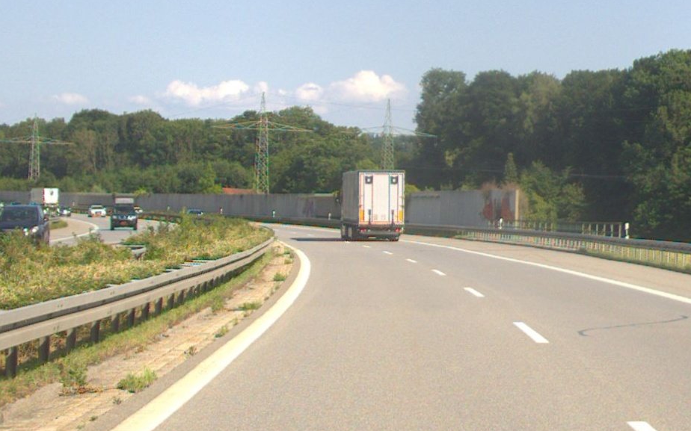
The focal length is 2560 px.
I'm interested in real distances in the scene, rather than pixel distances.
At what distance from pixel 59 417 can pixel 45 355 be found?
3.41 m

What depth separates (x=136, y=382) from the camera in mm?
23151

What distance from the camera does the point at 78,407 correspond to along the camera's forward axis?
20193 mm

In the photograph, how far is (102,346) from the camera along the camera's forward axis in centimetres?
2582

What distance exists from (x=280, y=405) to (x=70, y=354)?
495 cm

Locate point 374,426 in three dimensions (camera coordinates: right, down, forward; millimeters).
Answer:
(202, 1486, 18131)

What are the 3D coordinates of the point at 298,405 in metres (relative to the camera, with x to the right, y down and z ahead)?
(-0.37, 1.47, 19.88)

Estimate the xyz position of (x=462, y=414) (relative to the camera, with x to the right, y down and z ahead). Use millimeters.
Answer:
(869, 1474, 19011)

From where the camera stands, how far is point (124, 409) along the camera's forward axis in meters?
19.9

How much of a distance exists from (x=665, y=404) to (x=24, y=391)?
5105 millimetres

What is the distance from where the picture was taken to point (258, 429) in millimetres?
18030

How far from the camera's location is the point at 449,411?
19.7 meters

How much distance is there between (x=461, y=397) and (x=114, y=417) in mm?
3308

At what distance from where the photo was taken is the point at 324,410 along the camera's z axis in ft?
64.7

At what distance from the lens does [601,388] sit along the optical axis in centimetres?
2191

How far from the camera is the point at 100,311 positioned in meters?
23.8
